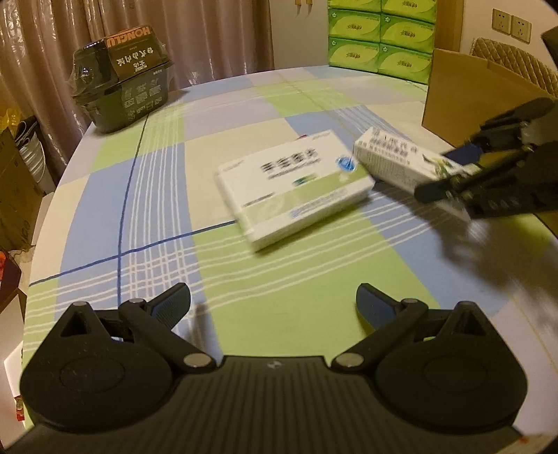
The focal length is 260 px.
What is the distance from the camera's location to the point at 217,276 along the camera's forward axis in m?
0.185

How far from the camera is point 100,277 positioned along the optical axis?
0.185 meters

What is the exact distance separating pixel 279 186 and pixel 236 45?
1.330 meters

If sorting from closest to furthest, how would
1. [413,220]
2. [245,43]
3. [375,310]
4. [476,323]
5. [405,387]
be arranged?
[405,387]
[476,323]
[375,310]
[413,220]
[245,43]

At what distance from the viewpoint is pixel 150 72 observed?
37.1 centimetres

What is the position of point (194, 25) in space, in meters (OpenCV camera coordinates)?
(-0.409, -1.002, 0.999)

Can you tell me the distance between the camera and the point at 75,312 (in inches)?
2.86

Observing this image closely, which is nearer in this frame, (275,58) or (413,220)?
(413,220)

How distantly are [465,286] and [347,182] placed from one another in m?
0.132

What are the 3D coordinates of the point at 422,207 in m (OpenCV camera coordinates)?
(0.141, -0.014, 0.220)

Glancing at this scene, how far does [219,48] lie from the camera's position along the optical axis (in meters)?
1.133

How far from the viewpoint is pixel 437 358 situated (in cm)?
5.2

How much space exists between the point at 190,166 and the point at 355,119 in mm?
239

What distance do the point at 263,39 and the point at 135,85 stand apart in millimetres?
1126

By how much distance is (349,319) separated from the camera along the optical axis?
15.6 cm

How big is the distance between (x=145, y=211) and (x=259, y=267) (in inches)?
5.29

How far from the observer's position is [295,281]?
17.8 centimetres

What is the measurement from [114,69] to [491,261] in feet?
1.794

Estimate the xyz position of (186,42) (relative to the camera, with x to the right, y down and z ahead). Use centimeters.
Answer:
(-45.4, -92.9, 105.8)

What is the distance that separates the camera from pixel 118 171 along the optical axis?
0.293 meters

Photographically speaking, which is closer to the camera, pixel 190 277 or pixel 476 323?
pixel 476 323

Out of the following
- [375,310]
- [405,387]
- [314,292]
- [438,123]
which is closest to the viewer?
[405,387]

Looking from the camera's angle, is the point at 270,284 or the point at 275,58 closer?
the point at 270,284
